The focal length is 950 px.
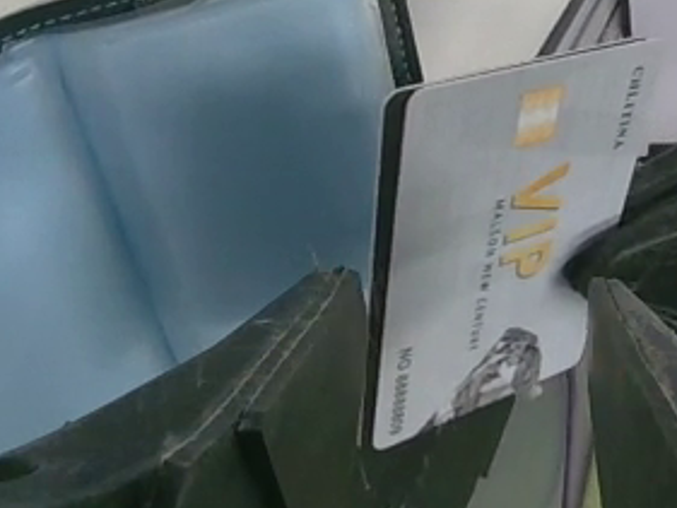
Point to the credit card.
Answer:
(504, 198)

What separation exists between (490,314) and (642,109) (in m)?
0.050

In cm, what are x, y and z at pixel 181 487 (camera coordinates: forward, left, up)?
(7.1, 1.1, -1.6)

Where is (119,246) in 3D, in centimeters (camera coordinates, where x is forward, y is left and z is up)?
(21.2, 4.6, 0.2)

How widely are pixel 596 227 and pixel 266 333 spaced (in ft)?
0.314

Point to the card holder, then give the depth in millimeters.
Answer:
[83,198], 201 millimeters

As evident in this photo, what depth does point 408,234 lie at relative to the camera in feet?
0.533

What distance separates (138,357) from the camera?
22.2 centimetres

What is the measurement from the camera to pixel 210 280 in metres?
0.223

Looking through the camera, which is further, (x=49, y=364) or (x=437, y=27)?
(x=437, y=27)

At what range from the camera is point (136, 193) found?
0.207 meters

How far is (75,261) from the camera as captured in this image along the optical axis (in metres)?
0.203

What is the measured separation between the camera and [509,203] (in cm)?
17.0

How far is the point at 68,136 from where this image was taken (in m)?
0.196

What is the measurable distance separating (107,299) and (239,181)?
0.037 m

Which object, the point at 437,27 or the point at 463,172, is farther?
the point at 437,27

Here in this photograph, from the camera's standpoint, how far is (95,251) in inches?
8.14

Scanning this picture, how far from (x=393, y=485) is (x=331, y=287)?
0.852 feet

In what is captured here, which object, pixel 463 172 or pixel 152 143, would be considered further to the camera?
pixel 152 143
